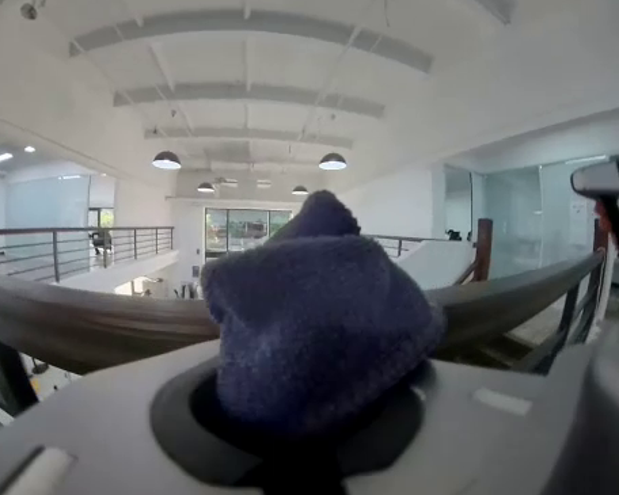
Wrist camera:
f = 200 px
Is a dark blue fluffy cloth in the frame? Yes.
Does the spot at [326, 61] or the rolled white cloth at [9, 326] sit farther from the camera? The camera can't see the rolled white cloth from here.
